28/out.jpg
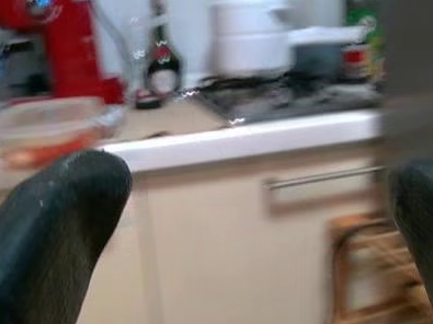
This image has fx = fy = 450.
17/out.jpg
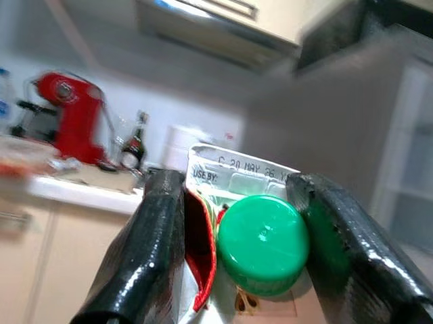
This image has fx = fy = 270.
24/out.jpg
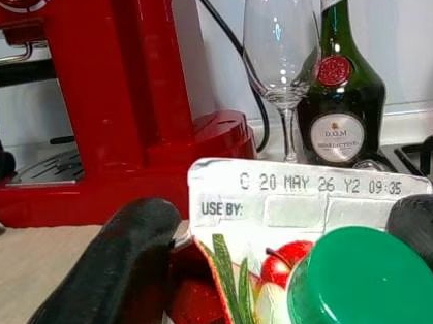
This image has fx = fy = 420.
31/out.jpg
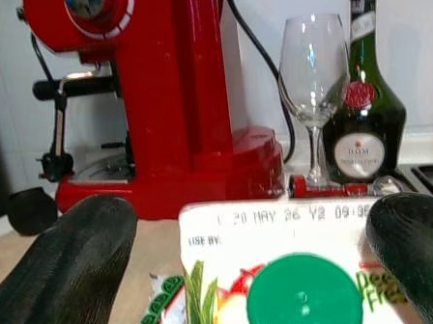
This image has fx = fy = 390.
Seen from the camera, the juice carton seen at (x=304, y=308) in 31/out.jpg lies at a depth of 9.0 centimeters.
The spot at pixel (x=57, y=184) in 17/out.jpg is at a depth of 61.0 centimeters.
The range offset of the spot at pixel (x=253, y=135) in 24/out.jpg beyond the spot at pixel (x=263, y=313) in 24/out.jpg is 37.6 centimeters.
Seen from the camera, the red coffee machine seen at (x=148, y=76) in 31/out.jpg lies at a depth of 38.9 centimeters.
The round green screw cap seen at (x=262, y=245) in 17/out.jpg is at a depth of 7.5 centimeters.
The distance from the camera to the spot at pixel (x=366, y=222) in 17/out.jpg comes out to 6.3 centimeters.
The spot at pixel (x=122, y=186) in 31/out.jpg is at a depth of 42.6 centimeters.
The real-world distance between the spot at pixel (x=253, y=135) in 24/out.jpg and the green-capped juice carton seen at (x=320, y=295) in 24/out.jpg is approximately 39.1 centimeters.
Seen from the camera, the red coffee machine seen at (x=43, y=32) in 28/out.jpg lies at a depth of 88.9 centimeters.
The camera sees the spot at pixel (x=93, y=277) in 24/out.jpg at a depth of 6.6 centimeters.
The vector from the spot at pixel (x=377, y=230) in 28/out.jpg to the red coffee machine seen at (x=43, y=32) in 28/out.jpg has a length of 73.6 centimeters.
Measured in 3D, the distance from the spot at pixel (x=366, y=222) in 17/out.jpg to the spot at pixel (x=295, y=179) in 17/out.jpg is 3.3 centimeters.
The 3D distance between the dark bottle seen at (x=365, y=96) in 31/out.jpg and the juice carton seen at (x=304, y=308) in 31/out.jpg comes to 38.3 centimeters.
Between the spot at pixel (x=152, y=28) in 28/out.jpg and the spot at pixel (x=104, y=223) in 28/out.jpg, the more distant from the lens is the spot at pixel (x=152, y=28) in 28/out.jpg.
